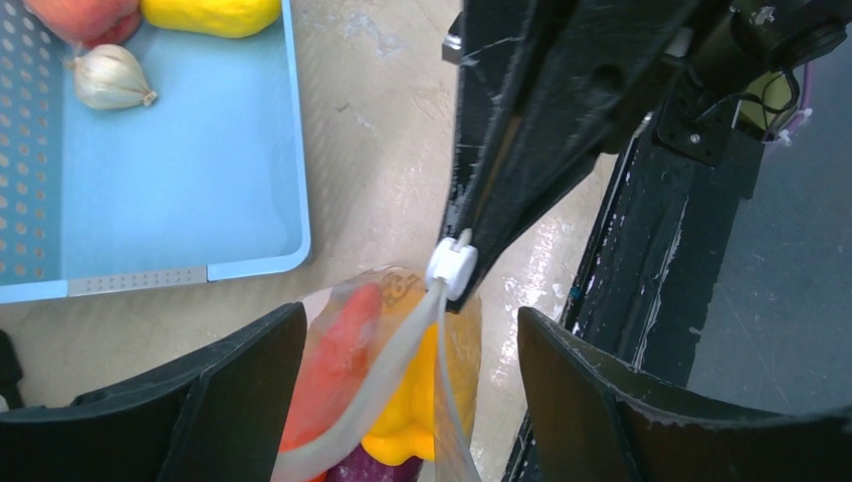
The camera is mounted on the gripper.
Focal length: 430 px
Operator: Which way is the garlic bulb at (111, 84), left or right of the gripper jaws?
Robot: Left.
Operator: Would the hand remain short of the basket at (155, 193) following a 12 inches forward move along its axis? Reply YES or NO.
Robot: NO.
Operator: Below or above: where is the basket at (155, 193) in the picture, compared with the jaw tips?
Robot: Above.
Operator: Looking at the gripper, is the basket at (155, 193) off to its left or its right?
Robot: Left.
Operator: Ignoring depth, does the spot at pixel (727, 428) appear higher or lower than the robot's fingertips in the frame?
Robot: Lower.
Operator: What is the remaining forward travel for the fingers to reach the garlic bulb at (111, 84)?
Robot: 9.1 inches.
